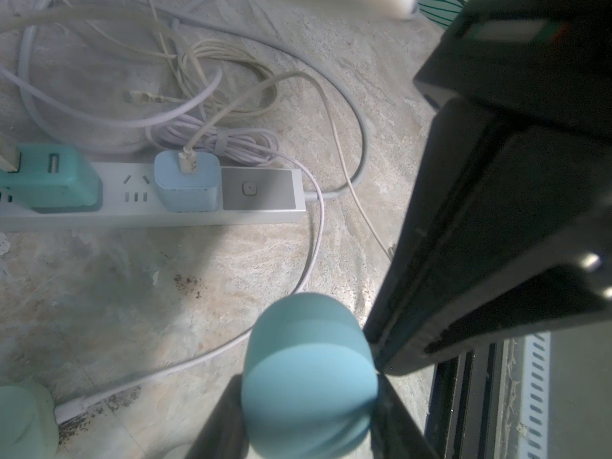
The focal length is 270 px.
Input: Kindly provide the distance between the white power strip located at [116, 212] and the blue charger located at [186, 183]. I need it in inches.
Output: About 2.8in.
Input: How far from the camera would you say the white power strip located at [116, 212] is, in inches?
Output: Depth: 8.3in.
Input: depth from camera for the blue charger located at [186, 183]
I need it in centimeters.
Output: The depth is 18.9cm.
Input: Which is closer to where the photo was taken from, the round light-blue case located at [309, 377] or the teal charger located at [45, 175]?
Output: Going with the round light-blue case.
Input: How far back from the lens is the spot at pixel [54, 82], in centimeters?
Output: Its depth is about 25.2cm.
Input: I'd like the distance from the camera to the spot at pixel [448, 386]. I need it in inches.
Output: The spot at pixel [448, 386] sits about 10.9in away.
